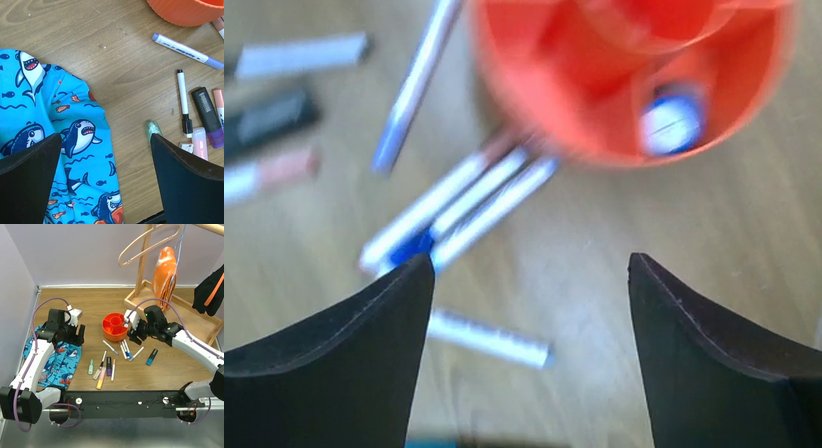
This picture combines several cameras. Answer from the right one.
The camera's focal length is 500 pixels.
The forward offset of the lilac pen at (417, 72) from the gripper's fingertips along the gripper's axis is 0.16 meters.
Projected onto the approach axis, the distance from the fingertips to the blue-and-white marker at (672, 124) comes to 0.10 meters.
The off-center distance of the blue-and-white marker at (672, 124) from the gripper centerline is 0.07 meters to the right.
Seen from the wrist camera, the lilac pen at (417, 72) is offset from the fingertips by 0.07 meters to the left.
